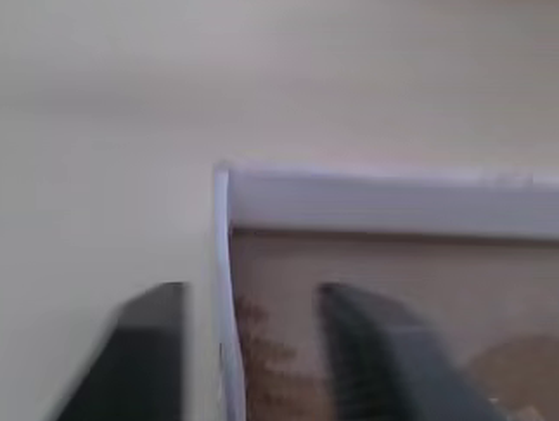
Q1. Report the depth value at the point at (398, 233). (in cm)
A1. Approximately 14.5 cm.

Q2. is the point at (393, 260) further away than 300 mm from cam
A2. No.

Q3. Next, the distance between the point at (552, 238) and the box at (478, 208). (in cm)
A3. Approximately 2.1 cm.

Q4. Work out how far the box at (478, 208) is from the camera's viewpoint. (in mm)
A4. Approximately 151 mm.

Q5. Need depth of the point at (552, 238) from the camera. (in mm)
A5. Approximately 159 mm.

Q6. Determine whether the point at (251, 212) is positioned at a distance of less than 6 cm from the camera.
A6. No.

